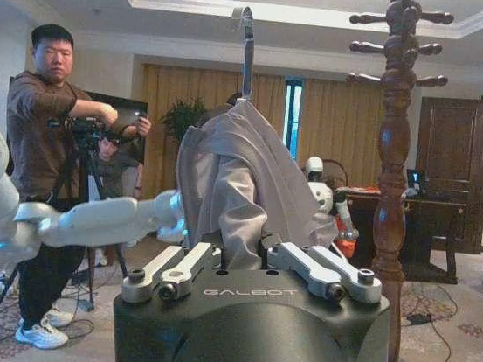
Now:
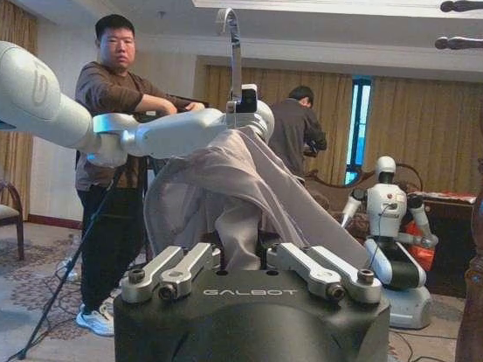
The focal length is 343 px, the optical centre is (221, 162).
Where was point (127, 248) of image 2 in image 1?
[68, 258]
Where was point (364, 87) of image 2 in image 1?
[296, 88]
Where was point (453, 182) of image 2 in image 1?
[373, 175]
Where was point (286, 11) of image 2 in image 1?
[223, 16]
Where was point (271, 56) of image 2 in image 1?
[208, 57]
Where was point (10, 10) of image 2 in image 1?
out of view
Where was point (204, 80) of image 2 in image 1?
[143, 79]
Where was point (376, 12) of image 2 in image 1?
[305, 21]
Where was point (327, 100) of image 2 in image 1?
[262, 100]
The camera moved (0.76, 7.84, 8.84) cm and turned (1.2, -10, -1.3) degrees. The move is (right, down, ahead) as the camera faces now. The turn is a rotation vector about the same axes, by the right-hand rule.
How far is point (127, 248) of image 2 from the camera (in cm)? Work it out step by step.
In image 1: (68, 258)
Lens distortion: small
Without the rotation = (68, 258) rotated by (-1.2, 10, 1.3) degrees = (133, 257)
Shift in y = 257 − 248 = 9 px, too small to triangulate
Estimated depth ≈ 190.7 cm
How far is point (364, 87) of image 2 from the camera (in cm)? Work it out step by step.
In image 1: (296, 88)
Lens distortion: small
Without the rotation = (296, 88) rotated by (-1.2, 10, 1.3) degrees = (363, 94)
Shift in y = 94 − 87 = 7 px, too small to triangulate
Estimated depth ≈ 464.8 cm
